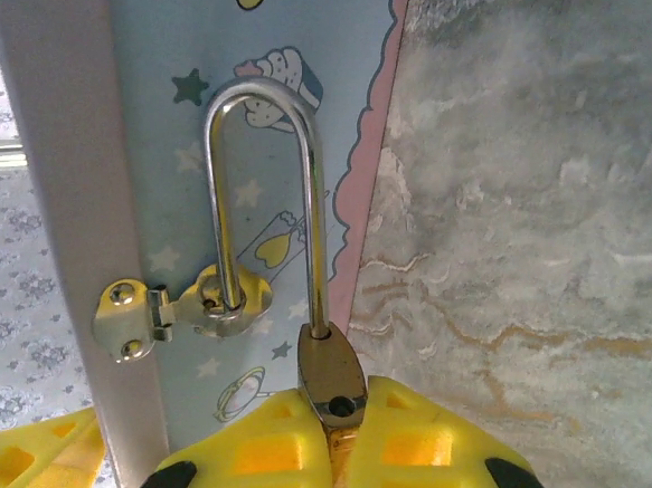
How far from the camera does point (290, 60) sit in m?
0.085

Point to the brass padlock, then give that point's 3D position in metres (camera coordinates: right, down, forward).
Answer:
[331, 370], at (0.001, 0.026, 0.088)

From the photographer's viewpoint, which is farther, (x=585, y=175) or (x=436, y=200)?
(x=436, y=200)

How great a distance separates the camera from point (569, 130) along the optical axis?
0.222 ft

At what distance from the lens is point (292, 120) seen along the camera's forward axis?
76 millimetres

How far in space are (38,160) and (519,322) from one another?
0.291ft

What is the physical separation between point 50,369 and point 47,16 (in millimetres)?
749

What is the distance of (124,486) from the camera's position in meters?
0.123

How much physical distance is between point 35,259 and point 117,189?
2.517 ft

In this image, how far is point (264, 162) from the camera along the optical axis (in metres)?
0.093

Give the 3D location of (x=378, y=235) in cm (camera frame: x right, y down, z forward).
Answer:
(1.4, -0.2, 11.9)

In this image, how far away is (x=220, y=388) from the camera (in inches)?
4.92

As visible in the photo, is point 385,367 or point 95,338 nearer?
point 95,338

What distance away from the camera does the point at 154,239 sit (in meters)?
0.089

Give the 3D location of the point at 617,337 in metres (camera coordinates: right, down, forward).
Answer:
(0.046, 0.015, 0.067)

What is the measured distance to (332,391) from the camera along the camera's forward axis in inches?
3.31

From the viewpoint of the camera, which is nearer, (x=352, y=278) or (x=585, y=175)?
(x=585, y=175)
